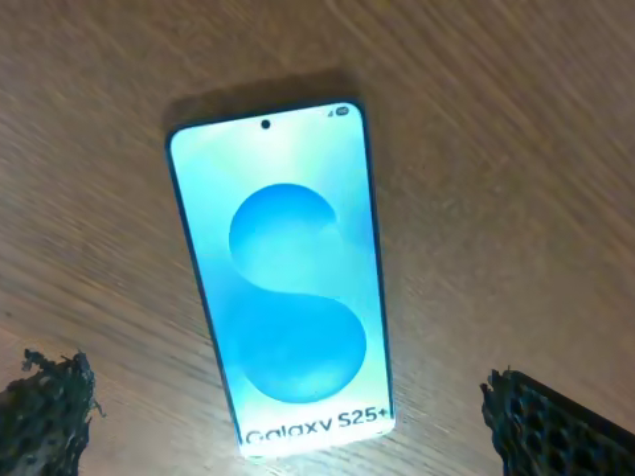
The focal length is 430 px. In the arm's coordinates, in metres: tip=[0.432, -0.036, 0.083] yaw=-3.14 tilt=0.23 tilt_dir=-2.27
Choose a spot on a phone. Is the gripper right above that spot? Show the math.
Phone: at (269, 169)
Spot straight below the gripper: (266, 266)
Offset right in the image ≈ 0.001 m
Offset up in the image ≈ 0.039 m
Image right, in the arm's axes = (cos(yaw), sin(yaw)) = (cos(-3.14), sin(-3.14)) = (-1.000, -0.002)
Image up, in the arm's axes = (-sin(yaw), cos(yaw)) = (0.002, -1.000)
Move = offset right × image right + offset up × image up = 0.001 × (-1.000, -0.002) + 0.039 × (0.002, -1.000) = (-0.001, -0.039) m
New position = tip + move = (0.432, -0.036) + (-0.001, -0.039) = (0.431, -0.075) m
Length of the move = √((-0.001)² + (-0.039)²) = 0.039 m
Lined up (within 0.02 m)? 0.039 ≥ 0.02, so no
